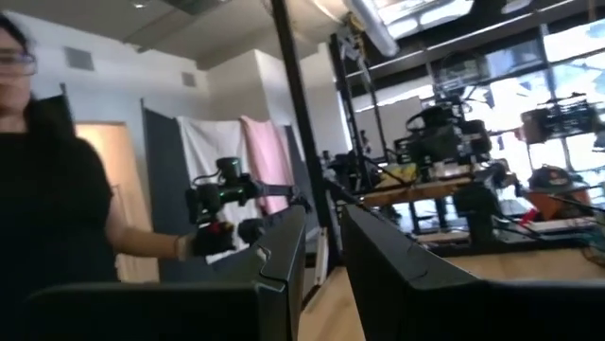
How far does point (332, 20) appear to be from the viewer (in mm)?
4541

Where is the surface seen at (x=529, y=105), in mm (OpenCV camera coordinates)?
(3010, -840, 4040)

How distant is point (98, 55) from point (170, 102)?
36.55 inches

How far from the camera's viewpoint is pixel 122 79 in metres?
3.653

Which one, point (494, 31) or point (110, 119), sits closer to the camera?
point (110, 119)

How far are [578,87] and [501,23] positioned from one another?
1.256 meters

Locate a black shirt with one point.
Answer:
(47,198)

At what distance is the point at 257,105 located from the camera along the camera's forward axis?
461.6cm

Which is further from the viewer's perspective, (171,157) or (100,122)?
(100,122)

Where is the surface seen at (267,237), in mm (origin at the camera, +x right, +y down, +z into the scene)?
(-9, 17, 79)

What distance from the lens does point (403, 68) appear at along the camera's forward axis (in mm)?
4702

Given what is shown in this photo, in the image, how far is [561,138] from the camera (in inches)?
146.40

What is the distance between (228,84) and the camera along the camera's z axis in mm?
4743

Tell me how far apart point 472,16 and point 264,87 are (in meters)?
3.102

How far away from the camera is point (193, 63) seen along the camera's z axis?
4600 mm

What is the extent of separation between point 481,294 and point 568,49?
5.292 meters

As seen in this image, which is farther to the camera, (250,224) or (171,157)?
(171,157)

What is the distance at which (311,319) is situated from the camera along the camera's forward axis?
0.580 metres
